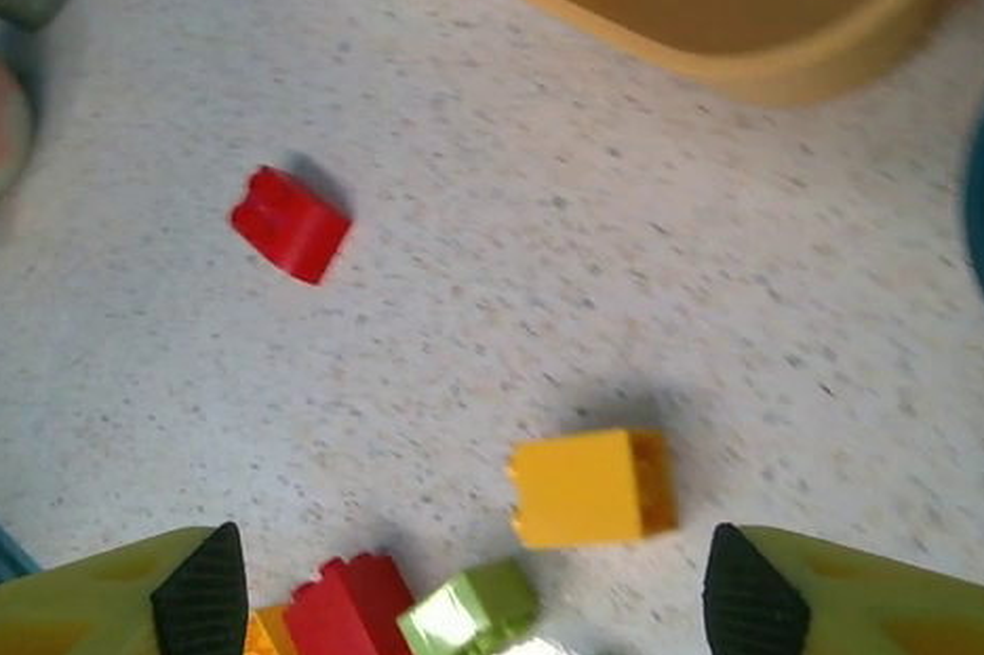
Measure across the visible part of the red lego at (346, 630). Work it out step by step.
Real size ≈ 4.2 cm
Edge pixels: (297, 652), (411, 603)
Apparent size = √((411 - 297)² + (652 - 603)²) = 124 px
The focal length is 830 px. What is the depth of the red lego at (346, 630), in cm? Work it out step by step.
Distance from the camera = focal length × real size / apparent size = 830 × 4.2 / 124 = 28.1 cm
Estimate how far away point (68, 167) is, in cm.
47.6
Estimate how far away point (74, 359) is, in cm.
43.9
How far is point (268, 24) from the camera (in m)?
0.401
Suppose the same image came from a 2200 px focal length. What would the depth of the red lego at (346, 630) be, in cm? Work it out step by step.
Distance from the camera = focal length × real size / apparent size = 2200 × 4.2 / 124 = 74.5 cm
